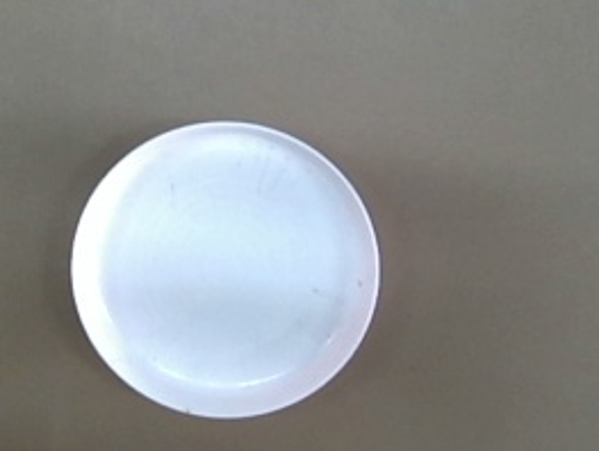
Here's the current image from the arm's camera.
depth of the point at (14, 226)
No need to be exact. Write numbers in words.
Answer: Fifty-three centimetres
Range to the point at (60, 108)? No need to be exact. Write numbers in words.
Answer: Fifty-two centimetres
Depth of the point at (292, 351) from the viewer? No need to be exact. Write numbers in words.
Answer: Fifty-six centimetres
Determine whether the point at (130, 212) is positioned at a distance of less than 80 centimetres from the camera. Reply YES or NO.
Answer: YES
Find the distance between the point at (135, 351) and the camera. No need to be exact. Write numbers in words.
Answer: Fifty-five centimetres
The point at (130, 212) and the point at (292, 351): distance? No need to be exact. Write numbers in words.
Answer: Thirteen centimetres
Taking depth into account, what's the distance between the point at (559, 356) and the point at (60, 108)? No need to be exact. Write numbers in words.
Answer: Thirty-five centimetres
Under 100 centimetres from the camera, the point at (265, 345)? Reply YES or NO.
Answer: YES
